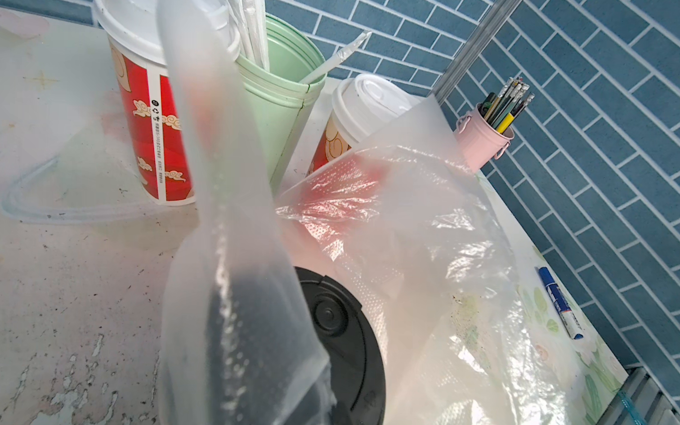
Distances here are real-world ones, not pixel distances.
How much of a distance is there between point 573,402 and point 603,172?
422 mm

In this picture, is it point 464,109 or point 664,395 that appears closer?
point 664,395

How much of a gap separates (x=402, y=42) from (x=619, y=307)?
0.69 m

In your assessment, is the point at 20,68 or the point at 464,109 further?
the point at 464,109

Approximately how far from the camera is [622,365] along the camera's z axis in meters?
0.61

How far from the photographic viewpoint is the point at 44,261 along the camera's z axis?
0.24 meters

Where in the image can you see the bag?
[422,251]

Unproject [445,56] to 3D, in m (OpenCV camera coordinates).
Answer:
(0.268, -0.367, 0.811)

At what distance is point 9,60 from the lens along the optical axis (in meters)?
0.33

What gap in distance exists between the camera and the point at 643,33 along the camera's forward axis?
577mm

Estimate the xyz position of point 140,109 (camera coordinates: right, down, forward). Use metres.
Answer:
(-0.151, -0.072, 0.230)

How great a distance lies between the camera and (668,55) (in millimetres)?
554

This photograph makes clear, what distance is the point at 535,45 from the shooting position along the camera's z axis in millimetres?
709

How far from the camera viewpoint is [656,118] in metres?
0.57

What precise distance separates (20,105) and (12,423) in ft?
0.95

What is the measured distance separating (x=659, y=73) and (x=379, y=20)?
500mm

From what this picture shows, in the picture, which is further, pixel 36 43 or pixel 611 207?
pixel 611 207

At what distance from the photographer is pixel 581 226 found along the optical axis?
65.9 centimetres
